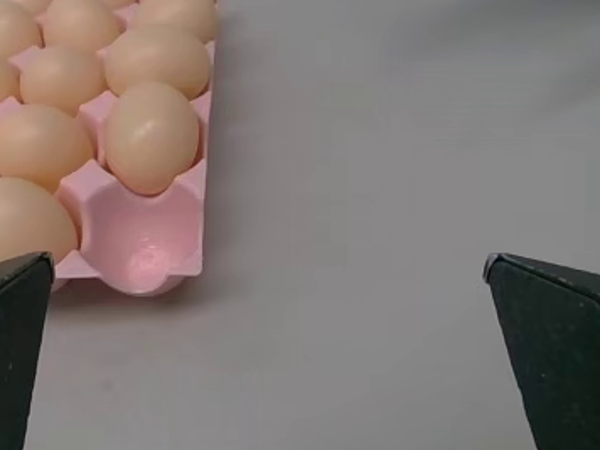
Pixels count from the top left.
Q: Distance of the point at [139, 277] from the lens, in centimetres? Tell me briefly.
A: The camera sees the point at [139, 277] at a depth of 24 cm.
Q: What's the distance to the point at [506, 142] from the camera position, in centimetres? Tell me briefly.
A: In camera coordinates, the point at [506, 142] has a depth of 32 cm.
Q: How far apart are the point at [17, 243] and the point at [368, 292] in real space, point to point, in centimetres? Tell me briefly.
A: The distance of the point at [17, 243] from the point at [368, 292] is about 13 cm.
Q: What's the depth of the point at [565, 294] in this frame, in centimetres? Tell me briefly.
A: In camera coordinates, the point at [565, 294] has a depth of 9 cm.
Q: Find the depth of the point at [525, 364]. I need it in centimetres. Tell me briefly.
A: The camera is separated from the point at [525, 364] by 10 cm.
